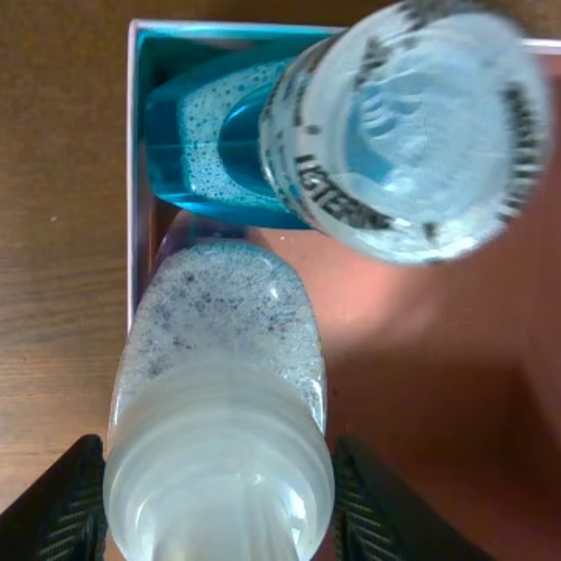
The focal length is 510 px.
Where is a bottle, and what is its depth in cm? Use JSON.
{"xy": [401, 139], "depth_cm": 5.9}
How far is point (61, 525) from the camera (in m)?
0.069
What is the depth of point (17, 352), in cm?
24.9
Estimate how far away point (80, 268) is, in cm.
24.0
